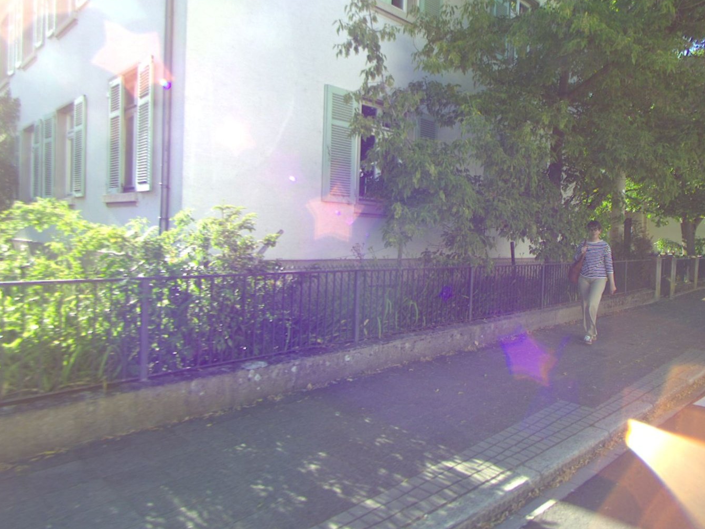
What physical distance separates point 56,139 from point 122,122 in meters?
3.84

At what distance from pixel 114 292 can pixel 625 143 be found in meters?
6.66

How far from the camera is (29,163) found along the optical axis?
1342cm

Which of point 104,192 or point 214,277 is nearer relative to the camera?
point 214,277

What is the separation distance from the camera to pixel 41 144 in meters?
11.8

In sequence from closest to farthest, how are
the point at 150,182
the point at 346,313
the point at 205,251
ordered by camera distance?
the point at 205,251
the point at 346,313
the point at 150,182

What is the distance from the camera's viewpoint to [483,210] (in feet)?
22.7

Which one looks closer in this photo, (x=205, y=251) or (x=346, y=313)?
(x=205, y=251)

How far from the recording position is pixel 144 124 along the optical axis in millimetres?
7238

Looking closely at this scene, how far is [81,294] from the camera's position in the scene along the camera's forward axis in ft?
12.8

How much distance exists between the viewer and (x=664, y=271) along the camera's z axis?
531 inches

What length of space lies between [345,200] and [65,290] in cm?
502

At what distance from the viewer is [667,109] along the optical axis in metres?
8.73

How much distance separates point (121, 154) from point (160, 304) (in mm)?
5612

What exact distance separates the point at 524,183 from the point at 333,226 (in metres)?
2.98

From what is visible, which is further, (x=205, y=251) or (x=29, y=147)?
(x=29, y=147)

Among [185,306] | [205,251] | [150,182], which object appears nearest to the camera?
[185,306]

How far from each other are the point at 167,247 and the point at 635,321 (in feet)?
26.7

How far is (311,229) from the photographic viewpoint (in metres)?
7.96

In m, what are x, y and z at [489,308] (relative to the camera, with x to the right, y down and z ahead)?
(2.01, 0.61, 7.51)

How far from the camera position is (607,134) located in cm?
736

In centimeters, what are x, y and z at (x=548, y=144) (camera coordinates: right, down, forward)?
(280, -165, 722)

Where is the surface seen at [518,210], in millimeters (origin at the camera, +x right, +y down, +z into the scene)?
(2406, -749, 7343)
